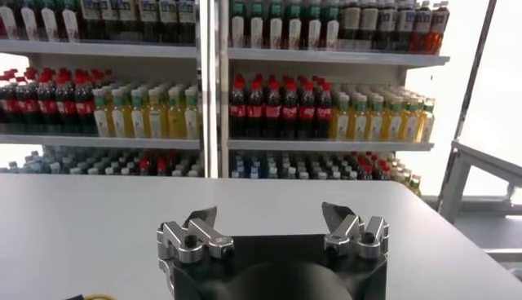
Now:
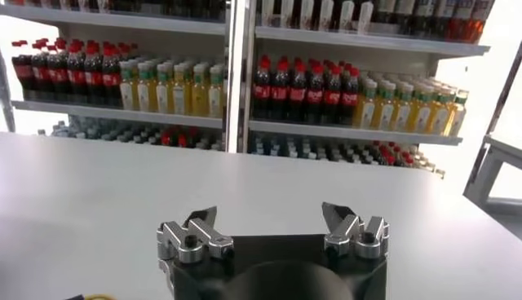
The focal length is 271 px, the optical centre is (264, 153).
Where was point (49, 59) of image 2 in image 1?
[18, 91]
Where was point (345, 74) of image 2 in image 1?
[318, 89]
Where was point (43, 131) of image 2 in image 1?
[15, 163]
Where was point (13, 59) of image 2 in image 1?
out of view
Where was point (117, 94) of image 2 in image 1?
[91, 122]
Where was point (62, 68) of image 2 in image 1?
[32, 99]
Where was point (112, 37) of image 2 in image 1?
[85, 65]
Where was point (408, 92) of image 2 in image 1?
[379, 103]
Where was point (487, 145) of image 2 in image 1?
[455, 149]
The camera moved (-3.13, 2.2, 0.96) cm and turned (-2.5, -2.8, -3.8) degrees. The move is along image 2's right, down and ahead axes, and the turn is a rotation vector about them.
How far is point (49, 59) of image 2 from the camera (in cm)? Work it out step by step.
In image 1: (18, 91)
Lens distortion: small
Corrected for the turn = (18, 91) rotated by (2.5, 2.8, 3.8) degrees = (43, 66)
Shift in y = 66 - 59 = 7 px, too small to triangulate
Depth ≈ 105.5 cm
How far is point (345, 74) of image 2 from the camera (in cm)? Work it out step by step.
In image 1: (318, 89)
Lens distortion: small
Corrected for the turn = (318, 89) rotated by (2.5, 2.8, 3.8) degrees = (337, 80)
Shift in x = 337 - 345 = -8 px, too small to triangulate
Depth ≈ 106.9 cm
